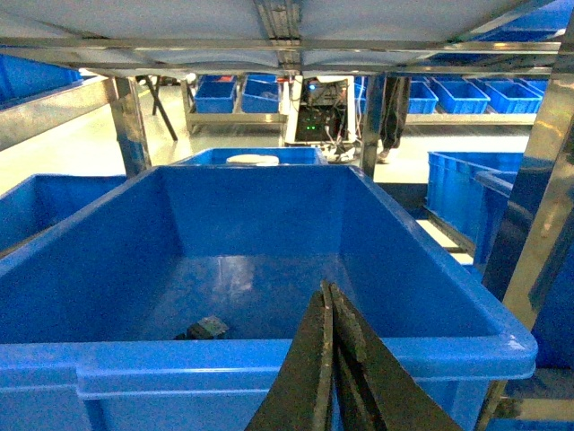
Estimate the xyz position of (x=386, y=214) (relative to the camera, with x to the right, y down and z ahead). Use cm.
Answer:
(10.1, -0.9, 40.3)

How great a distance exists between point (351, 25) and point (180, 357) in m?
0.351

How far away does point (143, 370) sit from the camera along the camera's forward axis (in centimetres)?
16.9

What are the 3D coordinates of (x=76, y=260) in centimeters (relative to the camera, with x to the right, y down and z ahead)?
(-21.4, 3.9, 35.2)

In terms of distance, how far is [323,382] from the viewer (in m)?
0.068

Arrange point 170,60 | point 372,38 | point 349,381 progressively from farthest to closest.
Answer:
point 170,60 → point 372,38 → point 349,381

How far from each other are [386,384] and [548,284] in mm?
316

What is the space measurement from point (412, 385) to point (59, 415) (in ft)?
0.691

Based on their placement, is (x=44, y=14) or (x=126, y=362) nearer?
(x=126, y=362)

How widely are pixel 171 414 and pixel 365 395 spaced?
0.575 ft

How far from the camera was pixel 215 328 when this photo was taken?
1.424 ft

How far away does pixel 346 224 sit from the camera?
610mm

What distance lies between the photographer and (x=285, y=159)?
3.400 feet

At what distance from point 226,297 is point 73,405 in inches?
13.89

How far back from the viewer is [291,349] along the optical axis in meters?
0.078

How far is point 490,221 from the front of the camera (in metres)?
0.594

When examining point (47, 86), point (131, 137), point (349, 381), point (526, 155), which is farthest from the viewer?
point (131, 137)

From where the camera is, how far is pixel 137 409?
199mm

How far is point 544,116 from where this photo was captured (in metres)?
0.262

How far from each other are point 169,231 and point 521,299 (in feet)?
1.714

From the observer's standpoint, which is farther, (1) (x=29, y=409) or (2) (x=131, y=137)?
(2) (x=131, y=137)

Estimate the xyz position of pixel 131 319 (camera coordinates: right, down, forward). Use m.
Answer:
(-0.212, 0.127, 0.466)

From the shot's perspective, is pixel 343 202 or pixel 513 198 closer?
pixel 513 198
